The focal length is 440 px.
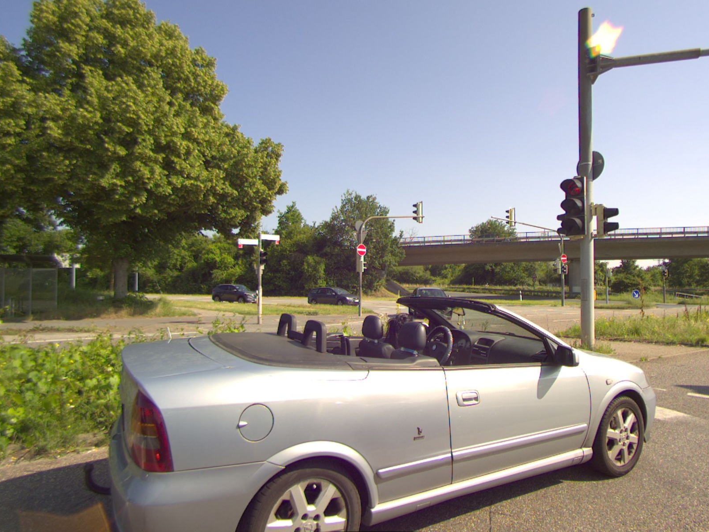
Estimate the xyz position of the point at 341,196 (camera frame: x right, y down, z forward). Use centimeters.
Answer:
(-141, -761, 5008)

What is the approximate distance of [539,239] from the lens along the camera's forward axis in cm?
5154

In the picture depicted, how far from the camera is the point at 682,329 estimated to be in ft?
32.6

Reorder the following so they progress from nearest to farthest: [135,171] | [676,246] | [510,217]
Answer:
[135,171]
[510,217]
[676,246]

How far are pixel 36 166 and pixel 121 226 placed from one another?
405cm

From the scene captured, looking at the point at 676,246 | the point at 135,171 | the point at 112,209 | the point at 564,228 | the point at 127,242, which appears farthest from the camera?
the point at 676,246

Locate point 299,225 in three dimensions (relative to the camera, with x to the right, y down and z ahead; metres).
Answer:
(-6.55, -4.67, 52.69)

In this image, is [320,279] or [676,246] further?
[676,246]

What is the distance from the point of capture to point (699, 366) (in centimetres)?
695

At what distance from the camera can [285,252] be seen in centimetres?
5036

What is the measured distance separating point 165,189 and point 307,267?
2968cm

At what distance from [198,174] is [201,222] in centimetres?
452

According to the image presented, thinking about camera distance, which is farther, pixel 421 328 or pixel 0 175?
pixel 0 175

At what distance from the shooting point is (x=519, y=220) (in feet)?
97.1

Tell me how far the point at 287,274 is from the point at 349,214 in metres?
9.92

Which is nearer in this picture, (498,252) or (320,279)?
(320,279)

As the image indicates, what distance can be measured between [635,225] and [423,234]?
24.6 m

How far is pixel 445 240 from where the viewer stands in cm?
5407

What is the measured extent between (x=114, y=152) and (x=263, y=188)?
605 cm

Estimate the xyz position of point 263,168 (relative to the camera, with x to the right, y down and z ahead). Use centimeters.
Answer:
(-450, -464, 2192)

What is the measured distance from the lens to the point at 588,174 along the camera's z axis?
28.5 feet

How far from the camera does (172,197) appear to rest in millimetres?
18087

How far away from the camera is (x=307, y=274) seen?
47.9m
